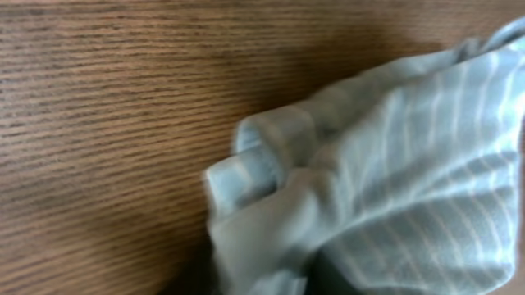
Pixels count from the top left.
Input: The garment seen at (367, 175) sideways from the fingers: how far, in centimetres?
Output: 4.4 right
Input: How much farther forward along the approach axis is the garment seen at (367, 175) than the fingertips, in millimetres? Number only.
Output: 23
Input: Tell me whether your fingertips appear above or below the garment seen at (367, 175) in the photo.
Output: below
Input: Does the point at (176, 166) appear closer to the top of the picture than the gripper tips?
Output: yes
